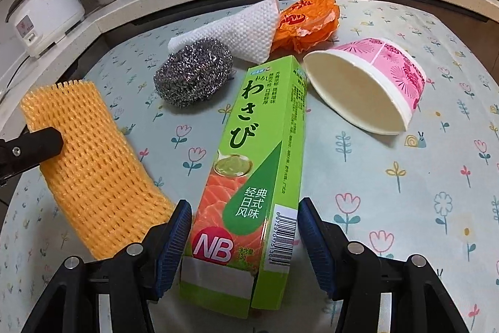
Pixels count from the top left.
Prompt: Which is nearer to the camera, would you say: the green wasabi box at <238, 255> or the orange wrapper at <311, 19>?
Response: I'd say the green wasabi box.

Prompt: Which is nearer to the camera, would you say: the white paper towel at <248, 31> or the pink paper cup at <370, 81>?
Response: I'd say the pink paper cup.

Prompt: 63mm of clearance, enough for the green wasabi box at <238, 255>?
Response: Yes.

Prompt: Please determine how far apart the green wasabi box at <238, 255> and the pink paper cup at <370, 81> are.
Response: Just about 11.9cm.

